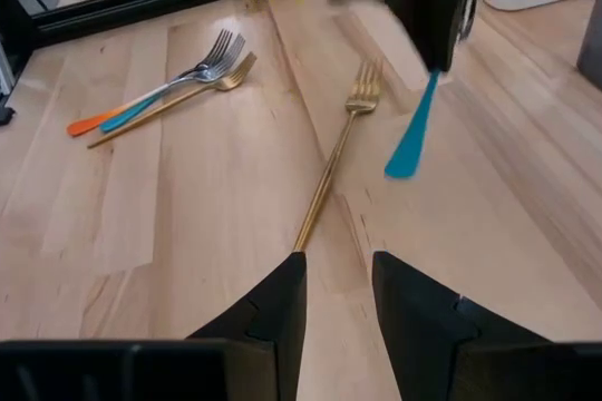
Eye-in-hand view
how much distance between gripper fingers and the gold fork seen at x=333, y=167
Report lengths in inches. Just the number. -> 6.9
